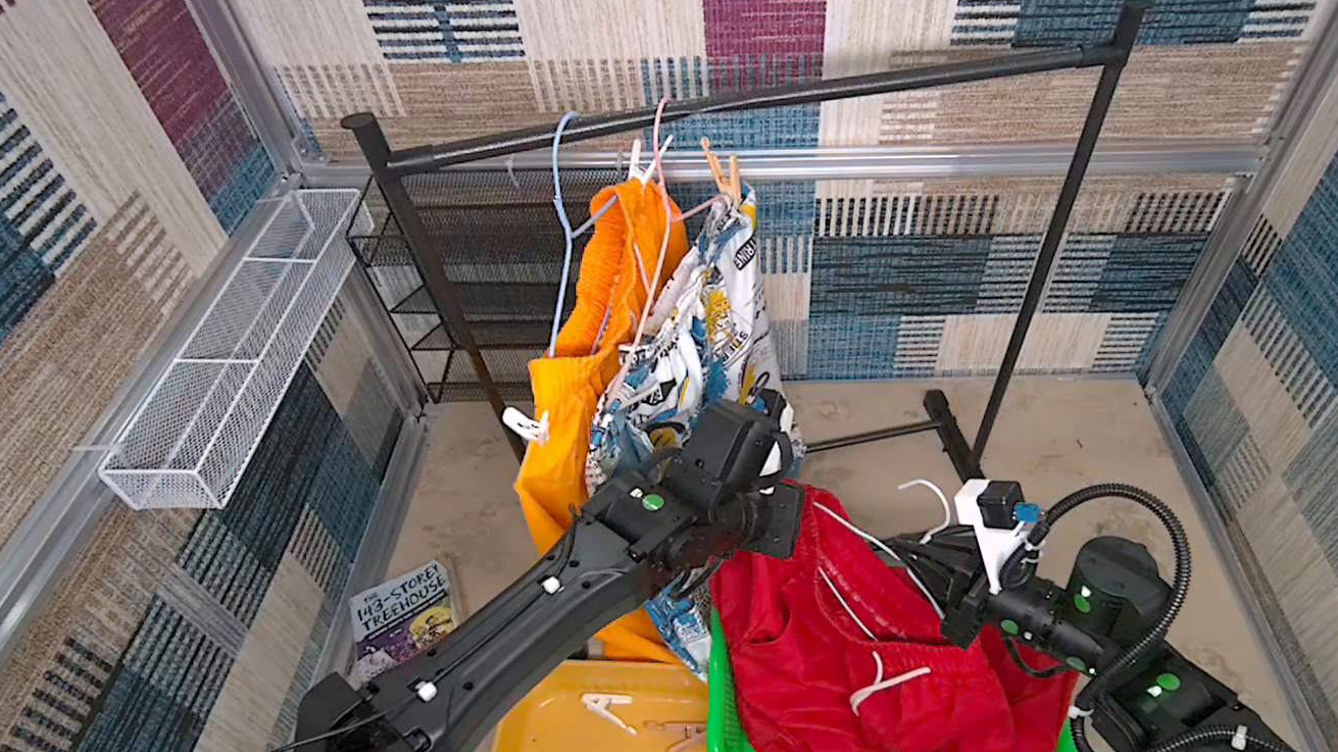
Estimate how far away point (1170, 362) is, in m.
1.215
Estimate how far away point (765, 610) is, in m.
0.807
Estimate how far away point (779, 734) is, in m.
0.832
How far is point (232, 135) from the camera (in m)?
0.853
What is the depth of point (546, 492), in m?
0.652
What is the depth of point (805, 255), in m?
1.094
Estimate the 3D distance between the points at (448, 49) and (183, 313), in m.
0.394
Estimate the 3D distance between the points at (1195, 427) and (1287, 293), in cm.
26.8
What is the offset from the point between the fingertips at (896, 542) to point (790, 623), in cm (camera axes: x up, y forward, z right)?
-9.3, 7.8, -9.6
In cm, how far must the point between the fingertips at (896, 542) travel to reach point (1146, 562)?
22.0
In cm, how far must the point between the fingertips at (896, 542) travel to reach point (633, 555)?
29.8
